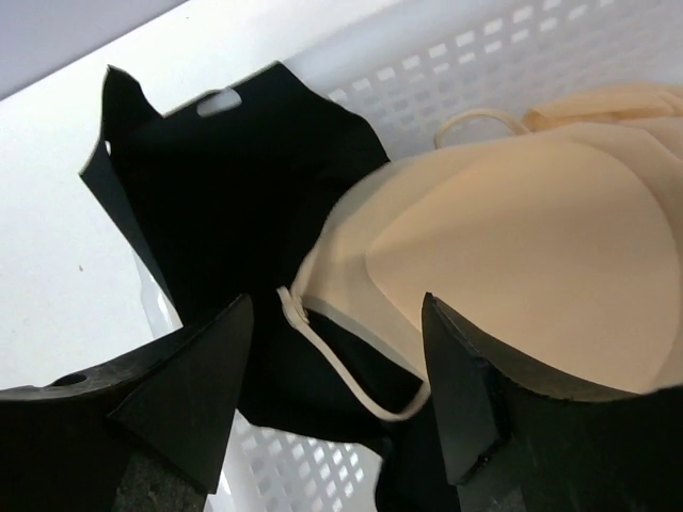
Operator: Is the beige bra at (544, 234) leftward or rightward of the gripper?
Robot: I'd say right.
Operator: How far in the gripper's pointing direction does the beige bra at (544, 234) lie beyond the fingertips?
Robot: 4.1 cm along the approach axis.
